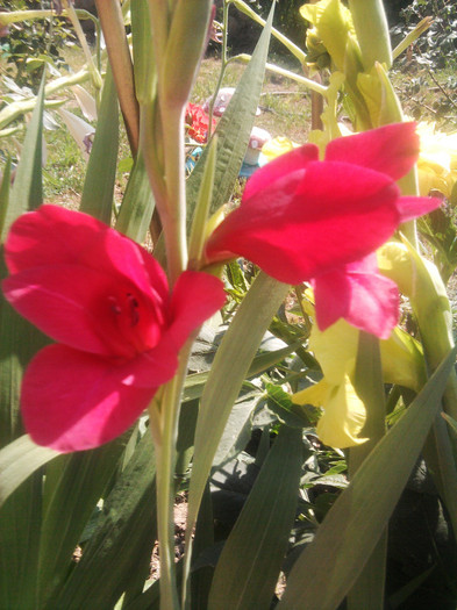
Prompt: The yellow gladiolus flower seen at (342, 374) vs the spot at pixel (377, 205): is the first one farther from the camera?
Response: yep

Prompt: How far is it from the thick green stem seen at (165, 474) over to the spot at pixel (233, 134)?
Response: Estimated: 31.5 centimetres.

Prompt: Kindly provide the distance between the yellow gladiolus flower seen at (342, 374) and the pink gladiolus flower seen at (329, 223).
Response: Roughly 14.8 centimetres in a straight line.

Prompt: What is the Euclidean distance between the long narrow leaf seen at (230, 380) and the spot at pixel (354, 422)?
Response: About 7.6 centimetres apart.

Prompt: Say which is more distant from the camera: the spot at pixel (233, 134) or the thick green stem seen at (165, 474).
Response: I'd go with the spot at pixel (233, 134).

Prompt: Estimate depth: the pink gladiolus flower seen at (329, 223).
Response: Roughly 43.9 centimetres.

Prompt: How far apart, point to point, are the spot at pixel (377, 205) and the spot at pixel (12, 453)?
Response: roughly 27.3 centimetres

